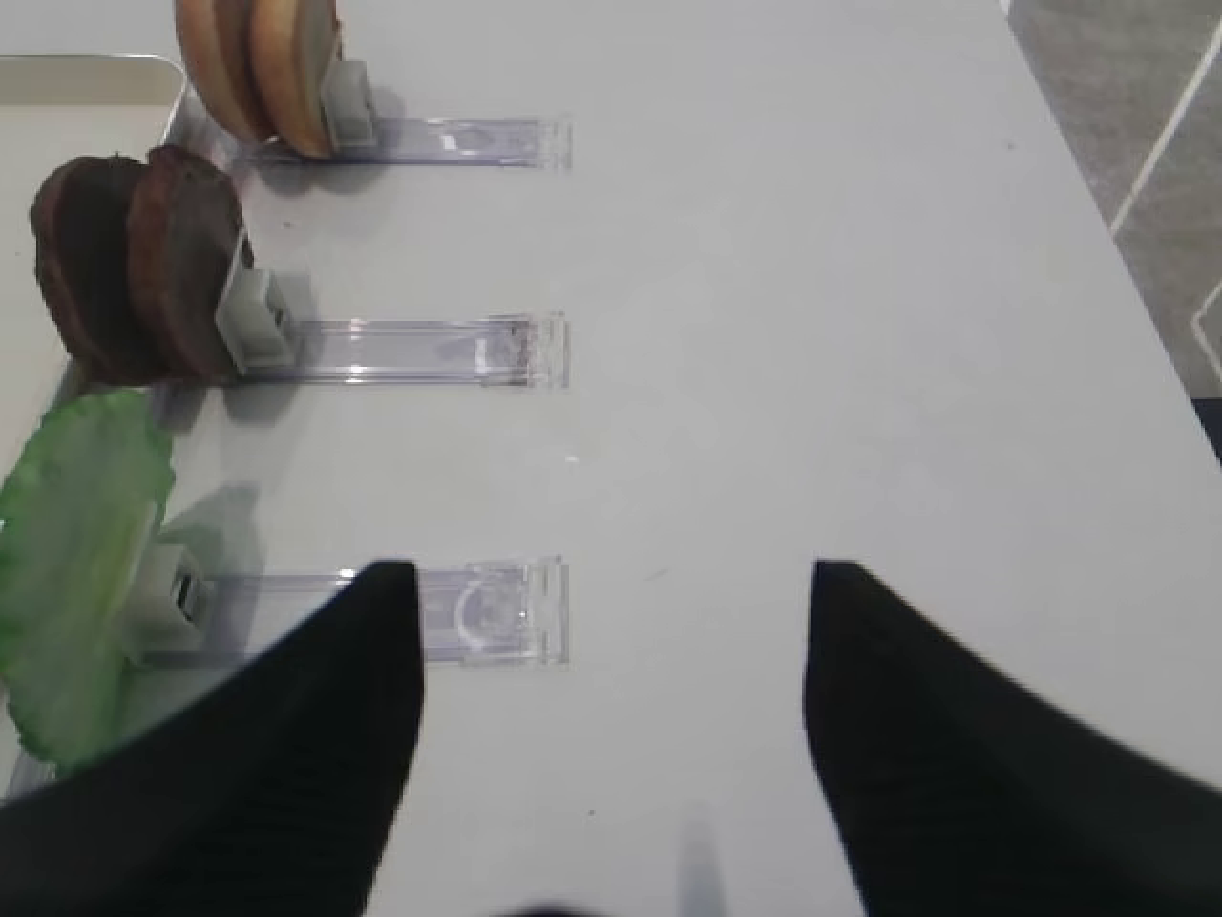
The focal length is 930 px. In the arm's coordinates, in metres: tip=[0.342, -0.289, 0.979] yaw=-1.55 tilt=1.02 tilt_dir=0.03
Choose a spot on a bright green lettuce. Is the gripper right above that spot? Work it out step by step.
Bright green lettuce: pixel (86, 491)
Where the gripper would land: (609, 914)
Gap right in the picture ≈ -0.154 m
Gap up in the picture ≈ 0.097 m
Picture right, in the arm's axes = (cos(yaw), sin(yaw)) = (cos(-1.55), sin(-1.55)) = (0.021, -1.000)
Picture up, in the arm's axes = (-sin(yaw), cos(yaw)) = (1.000, 0.021)
Move = gap right × picture right + gap up × picture up = -0.154 × (0.021, -1.000) + 0.097 × (1.000, 0.021) = (0.094, 0.156) m
Target = tip + move = (0.342, -0.289) + (0.094, 0.156) = (0.436, -0.133) m
Distance to move = √(0.094² + 0.156²) = 0.182 m
Lined up (within 0.02 m)? 0.182 ≥ 0.02, so no
